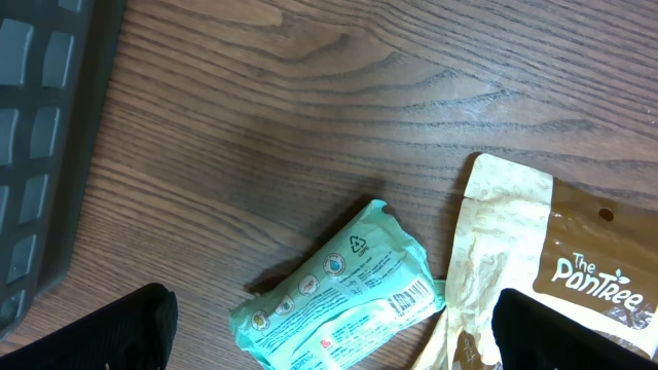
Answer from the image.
Laterally, the tan paper pouch lies away from the gripper tips by 11.8cm to the right.
In the pointing direction, the distance still to close between the jaws and the teal packet is 7.5cm.
